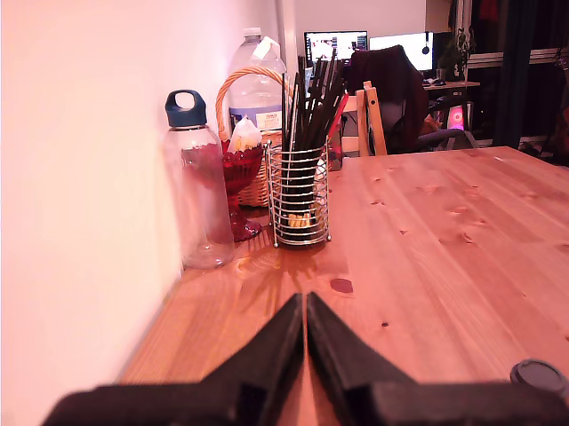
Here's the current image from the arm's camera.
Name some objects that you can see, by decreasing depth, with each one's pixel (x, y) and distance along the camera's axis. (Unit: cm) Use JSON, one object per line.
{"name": "green potted plant", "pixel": [454, 59], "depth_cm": 355.4}
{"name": "computer monitor", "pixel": [418, 48], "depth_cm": 355.0}
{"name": "computer monitor", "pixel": [317, 44], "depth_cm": 317.4}
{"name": "black office chair", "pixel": [404, 106], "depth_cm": 174.7}
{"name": "wooden chair", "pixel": [365, 103], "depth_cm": 154.8}
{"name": "clear water bottle", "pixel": [259, 98], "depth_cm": 83.6}
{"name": "wicker basket", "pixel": [256, 194], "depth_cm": 79.9}
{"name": "red glass bowl", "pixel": [240, 168], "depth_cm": 64.2}
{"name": "metal wire utensil holder", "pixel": [298, 185], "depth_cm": 58.8}
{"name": "clear water bottle", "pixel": [193, 153], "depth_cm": 50.5}
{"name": "black round cap", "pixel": [178, 116], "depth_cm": 49.8}

